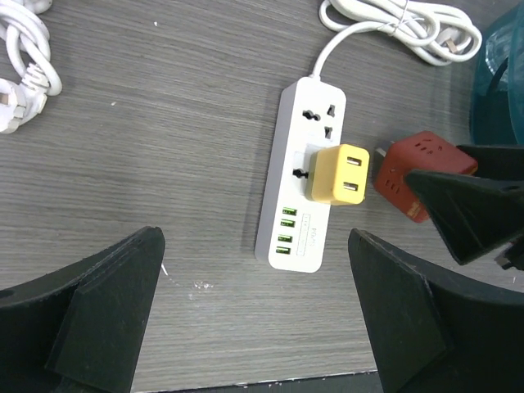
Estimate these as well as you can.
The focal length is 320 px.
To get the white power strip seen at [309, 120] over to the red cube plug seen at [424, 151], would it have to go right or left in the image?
right
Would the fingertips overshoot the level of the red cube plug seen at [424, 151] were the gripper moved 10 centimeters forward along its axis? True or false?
False.
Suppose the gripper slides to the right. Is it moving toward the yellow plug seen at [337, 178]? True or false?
True.
